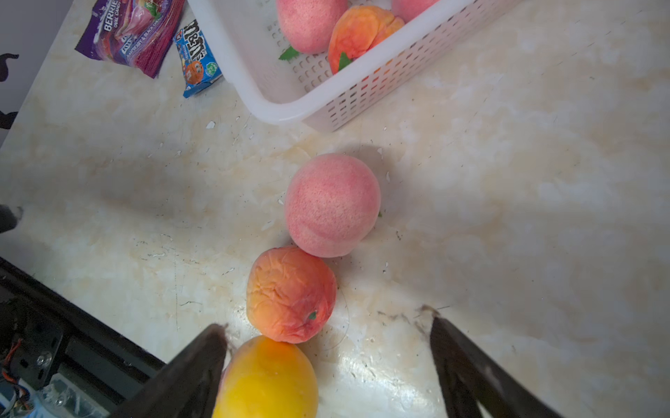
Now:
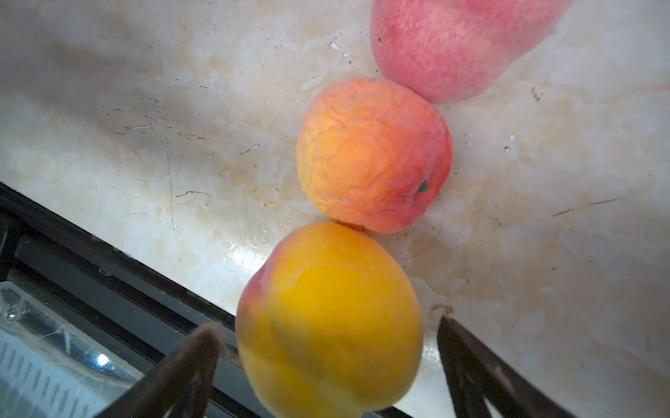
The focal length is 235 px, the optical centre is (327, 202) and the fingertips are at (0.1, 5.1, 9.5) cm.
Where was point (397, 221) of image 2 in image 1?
[298, 338]
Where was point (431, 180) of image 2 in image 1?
[315, 313]
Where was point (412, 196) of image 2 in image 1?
[301, 326]
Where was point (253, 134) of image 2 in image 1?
[230, 261]
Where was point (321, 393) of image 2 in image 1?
out of view
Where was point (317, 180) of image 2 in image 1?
[251, 317]
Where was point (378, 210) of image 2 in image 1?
[282, 336]
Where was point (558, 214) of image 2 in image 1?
[417, 316]
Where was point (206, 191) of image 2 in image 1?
[200, 301]
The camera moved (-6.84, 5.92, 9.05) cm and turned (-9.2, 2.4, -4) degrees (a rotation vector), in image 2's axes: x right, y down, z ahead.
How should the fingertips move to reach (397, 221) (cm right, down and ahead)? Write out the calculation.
Match in image 1: (298, 338)
Lens distortion: small
Corrected for the turn = (298, 338) rotated by (9.2, -2.4, 4) degrees = (283, 290)
Parallax in x = 283 − 397 = -114 px
Pixels from centre = 283 − 327 = -44 px
Depth = (focal length × move right − pixels from centre × move ahead) / parallax = (235 × (-6.84) − (-44) × 9.05) / (-114) = (-1607.4 − (-398.2)) / (-114) = -1209.2 / (-114) = 10.6 cm
Right of the camera = (x − centre x) × depth / focal length = (397 − 327) × 10.6 / 235 = 3.2 cm
Down from the camera = (y − centre y) × depth / focal length = (221 − 202) × 10.6 / 235 = 0.9 cm
From the fingertips = (right, down, depth) − fingertips = (3.2, 0.9, 10.6) − (0.1, 5.1, 9.5) = (3.1, -4.2, 1.1) cm
Between the fingers? no
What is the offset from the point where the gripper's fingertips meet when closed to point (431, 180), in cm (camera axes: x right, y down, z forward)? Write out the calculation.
Match in image 1: (315, 313)
Lens distortion: small
Corrected for the turn = (315, 313) rotated by (9.2, -2.4, 4) degrees = (300, 269)
Parallax in x = 300 − 431 = -131 px
Pixels from centre = 300 − 327 = -27 px
Depth = (focal length × move right − pixels from centre × move ahead) / parallax = (235 × (-6.84) − (-27) × 9.05) / (-131) = (-1607.4 − (-244.35)) / (-131) = -1363.05 / (-131) = 10.4 cm
Right of the camera = (x − centre x) × depth / focal length = (431 − 327) × 10.4 / 235 = 4.6 cm
Down from the camera = (y − centre y) × depth / focal length = (180 − 202) × 10.4 / 235 = -1.0 cm
From the fingertips = (right, down, depth) − fingertips = (4.6, -1.0, 10.4) − (0.1, 5.1, 9.5) = (4.5, -6.1, 0.9) cm
Between the fingers? no
